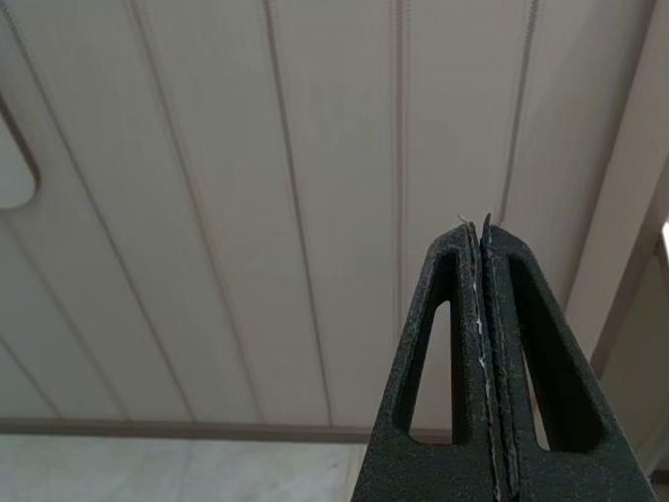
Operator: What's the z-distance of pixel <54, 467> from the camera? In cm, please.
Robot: Maybe 117.6 cm.
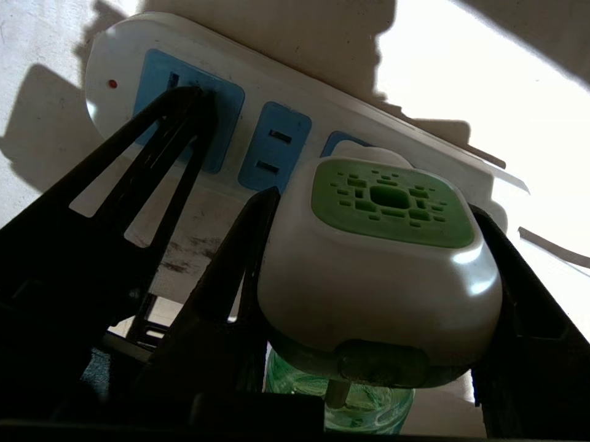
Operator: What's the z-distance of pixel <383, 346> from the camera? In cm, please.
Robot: Maybe 7.4 cm.
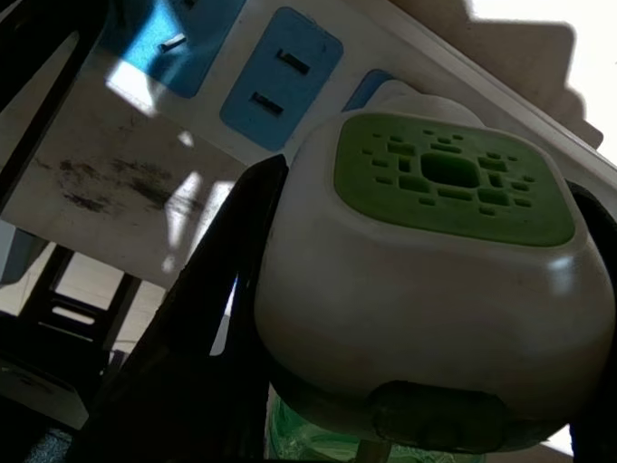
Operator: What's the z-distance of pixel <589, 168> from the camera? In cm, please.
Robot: Maybe 17.4 cm.
